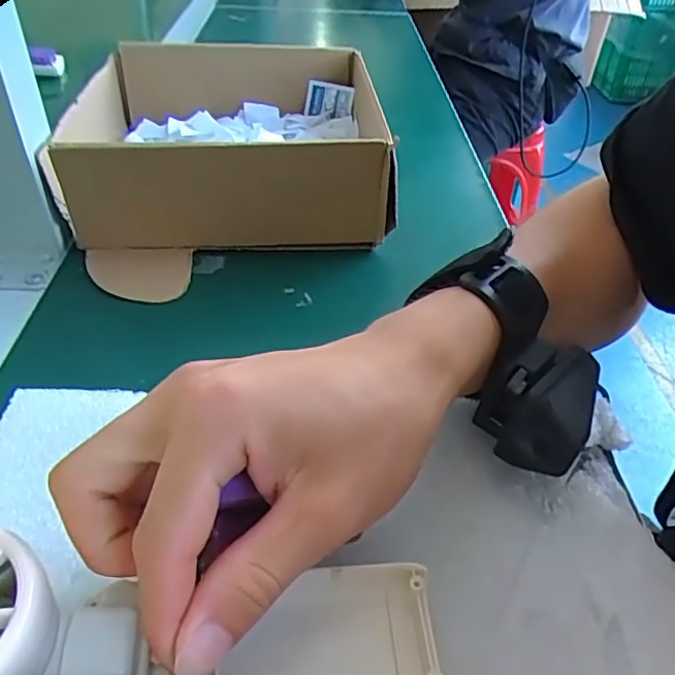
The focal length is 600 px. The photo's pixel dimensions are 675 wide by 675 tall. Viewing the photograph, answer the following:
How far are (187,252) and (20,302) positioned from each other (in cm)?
10.3

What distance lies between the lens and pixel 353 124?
500 millimetres

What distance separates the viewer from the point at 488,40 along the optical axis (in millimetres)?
1221

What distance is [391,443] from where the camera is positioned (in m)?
0.18

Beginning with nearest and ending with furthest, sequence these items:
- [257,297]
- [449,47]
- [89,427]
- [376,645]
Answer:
1. [376,645]
2. [89,427]
3. [257,297]
4. [449,47]

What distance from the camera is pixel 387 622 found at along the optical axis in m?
0.19

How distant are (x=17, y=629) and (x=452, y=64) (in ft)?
4.43

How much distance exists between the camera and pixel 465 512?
24.6 cm

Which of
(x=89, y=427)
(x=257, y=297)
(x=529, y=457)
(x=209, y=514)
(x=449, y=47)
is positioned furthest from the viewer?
(x=449, y=47)

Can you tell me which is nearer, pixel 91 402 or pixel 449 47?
pixel 91 402

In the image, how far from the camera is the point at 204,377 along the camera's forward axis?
0.17 metres

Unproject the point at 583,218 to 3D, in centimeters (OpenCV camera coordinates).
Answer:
(12.7, -6.2, 31.3)

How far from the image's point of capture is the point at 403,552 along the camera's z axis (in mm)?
232

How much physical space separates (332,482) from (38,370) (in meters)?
0.24

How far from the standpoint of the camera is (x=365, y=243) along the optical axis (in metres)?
0.40

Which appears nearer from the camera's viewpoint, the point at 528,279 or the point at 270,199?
the point at 528,279

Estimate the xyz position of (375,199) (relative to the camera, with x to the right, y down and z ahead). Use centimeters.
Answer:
(2.4, -8.7, 38.1)

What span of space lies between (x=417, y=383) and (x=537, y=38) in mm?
1194

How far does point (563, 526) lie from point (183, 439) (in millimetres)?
161

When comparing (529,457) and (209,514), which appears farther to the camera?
(529,457)

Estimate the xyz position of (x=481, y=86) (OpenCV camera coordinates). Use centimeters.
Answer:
(29.6, -51.7, 124.4)

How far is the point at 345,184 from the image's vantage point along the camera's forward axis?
1.217 ft

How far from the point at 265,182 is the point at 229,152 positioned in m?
0.03
